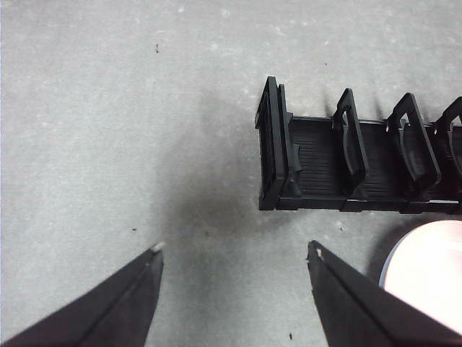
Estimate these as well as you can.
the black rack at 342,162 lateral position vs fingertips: right 12.0 cm
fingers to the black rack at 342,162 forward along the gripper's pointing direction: 25.1 cm
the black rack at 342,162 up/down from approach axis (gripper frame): down 4.8 cm
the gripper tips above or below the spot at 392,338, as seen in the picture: above
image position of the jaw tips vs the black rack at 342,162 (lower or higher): lower
